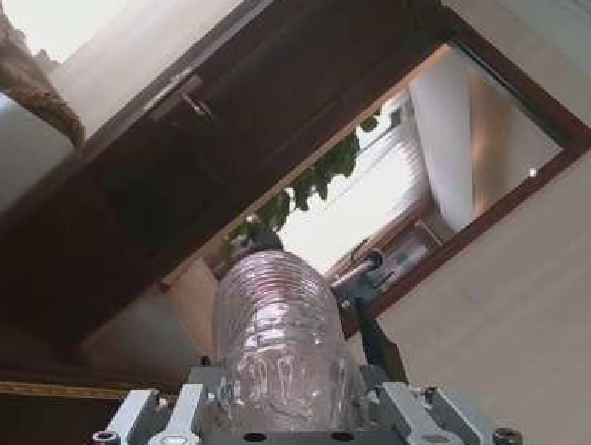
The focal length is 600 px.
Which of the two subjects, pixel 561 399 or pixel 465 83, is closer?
pixel 561 399

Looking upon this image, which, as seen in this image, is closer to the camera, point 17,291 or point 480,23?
point 17,291

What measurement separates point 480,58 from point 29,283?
8.164 ft

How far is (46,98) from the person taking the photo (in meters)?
1.26

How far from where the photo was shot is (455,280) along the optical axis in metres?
2.34

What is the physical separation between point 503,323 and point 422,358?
0.32 m

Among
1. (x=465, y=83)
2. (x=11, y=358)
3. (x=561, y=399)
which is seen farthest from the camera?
(x=465, y=83)

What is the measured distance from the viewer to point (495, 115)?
286.1cm

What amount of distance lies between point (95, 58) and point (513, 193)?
173.4 cm

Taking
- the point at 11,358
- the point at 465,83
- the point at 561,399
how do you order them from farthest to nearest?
1. the point at 465,83
2. the point at 561,399
3. the point at 11,358

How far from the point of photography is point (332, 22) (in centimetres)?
236.9

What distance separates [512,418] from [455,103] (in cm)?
154.7

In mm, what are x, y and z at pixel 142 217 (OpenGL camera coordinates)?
(-652, 20, -2516)

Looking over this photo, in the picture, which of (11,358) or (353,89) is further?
(353,89)

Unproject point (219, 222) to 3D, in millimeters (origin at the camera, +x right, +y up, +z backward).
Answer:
(-360, 0, -2779)

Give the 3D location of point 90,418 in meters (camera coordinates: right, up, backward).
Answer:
(-0.191, -0.182, -0.541)

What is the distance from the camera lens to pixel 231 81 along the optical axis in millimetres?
2302

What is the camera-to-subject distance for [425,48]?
9.028 feet

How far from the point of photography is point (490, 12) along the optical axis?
2.69 metres

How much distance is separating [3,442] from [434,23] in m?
2.58

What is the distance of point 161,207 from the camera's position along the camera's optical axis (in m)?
2.53

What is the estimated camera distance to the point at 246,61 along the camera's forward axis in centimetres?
228.3

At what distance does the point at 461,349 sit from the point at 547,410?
0.34m
